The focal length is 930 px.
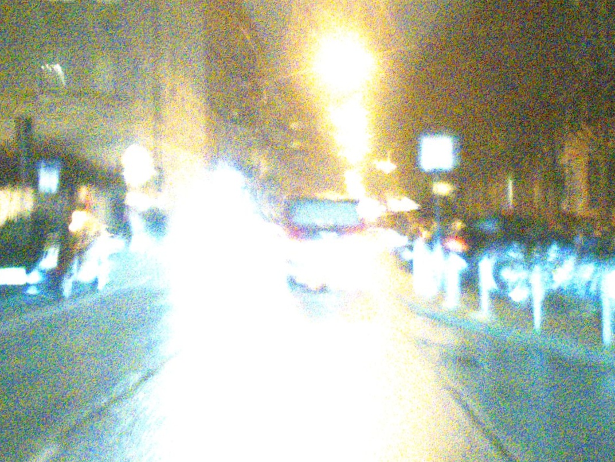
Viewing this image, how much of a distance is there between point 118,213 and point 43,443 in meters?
29.3

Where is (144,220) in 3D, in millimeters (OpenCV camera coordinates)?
(-6033, -380, 34747)

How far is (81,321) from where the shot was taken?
43.4 ft

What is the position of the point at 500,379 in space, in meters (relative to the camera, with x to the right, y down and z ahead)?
(1.86, 1.36, 8.86)

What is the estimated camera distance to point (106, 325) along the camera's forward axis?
13.0 meters

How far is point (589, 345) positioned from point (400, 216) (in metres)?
8.37

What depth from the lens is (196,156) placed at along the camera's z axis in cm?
5259

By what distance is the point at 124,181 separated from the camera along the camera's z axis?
113 feet

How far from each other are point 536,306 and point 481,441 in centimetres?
842

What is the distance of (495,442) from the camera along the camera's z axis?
6.40m

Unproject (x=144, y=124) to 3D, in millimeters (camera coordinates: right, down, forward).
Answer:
(-6312, -3920, 36204)

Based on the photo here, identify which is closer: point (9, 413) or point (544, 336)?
point (9, 413)

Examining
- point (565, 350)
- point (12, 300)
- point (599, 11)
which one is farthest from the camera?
point (599, 11)

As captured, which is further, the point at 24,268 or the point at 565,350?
the point at 24,268

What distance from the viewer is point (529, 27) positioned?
27.3 m

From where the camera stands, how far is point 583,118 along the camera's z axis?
28.5 metres

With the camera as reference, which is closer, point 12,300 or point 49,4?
point 12,300

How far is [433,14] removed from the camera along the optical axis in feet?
58.9

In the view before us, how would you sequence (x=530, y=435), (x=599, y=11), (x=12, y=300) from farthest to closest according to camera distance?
(x=599, y=11) > (x=12, y=300) > (x=530, y=435)

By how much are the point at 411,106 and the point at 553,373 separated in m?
10.0

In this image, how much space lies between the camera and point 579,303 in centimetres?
1452

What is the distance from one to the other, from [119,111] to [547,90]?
1539 cm

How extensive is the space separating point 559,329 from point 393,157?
7.55 meters
